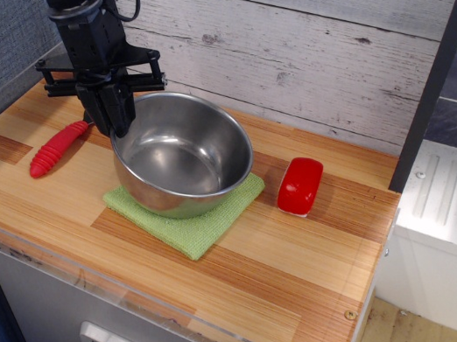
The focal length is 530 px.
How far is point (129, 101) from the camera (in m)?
0.435
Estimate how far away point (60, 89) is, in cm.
42.5
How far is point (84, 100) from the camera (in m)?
0.414
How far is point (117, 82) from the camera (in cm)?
39.7
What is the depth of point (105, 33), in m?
0.389
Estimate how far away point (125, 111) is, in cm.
41.4
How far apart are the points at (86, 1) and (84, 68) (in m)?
0.051
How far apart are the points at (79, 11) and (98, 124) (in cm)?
9.8
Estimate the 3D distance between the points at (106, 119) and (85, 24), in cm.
8.7
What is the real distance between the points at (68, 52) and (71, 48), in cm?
0.4
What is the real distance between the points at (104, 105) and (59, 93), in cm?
3.8
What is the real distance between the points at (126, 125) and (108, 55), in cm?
5.8
